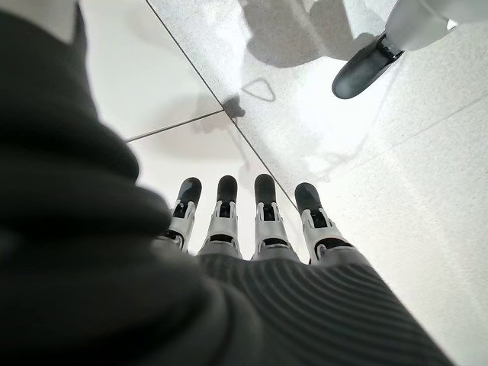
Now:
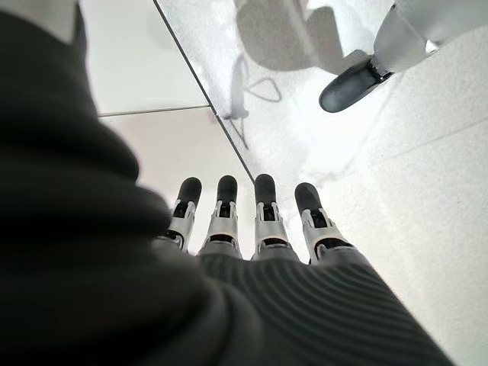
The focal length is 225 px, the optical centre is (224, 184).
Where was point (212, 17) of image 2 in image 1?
[214, 22]
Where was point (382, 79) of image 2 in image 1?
[395, 58]
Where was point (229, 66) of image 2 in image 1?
[236, 68]
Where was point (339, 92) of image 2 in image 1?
[352, 77]
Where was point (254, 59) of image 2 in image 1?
[260, 57]
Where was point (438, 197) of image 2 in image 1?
[466, 169]
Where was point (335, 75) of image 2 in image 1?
[345, 60]
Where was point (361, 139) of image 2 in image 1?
[379, 122]
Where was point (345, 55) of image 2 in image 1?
[353, 39]
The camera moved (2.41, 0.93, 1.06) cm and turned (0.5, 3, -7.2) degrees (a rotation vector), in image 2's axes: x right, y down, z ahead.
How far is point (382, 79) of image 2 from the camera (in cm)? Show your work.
Match in image 1: (395, 58)
Lens distortion: small
Corrected for the turn = (395, 58) rotated by (-0.5, -3, 7.2) degrees = (390, 86)
Disparity in x = 390 − 382 = 8 px, too small to triangulate
Depth ≈ 44.3 cm
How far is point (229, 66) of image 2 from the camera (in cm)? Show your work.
Match in image 1: (236, 68)
Lens distortion: small
Corrected for the turn = (236, 68) rotated by (-0.5, -3, 7.2) degrees = (238, 72)
Disparity in x = 238 − 229 = 9 px, too small to triangulate
Depth ≈ 54.3 cm
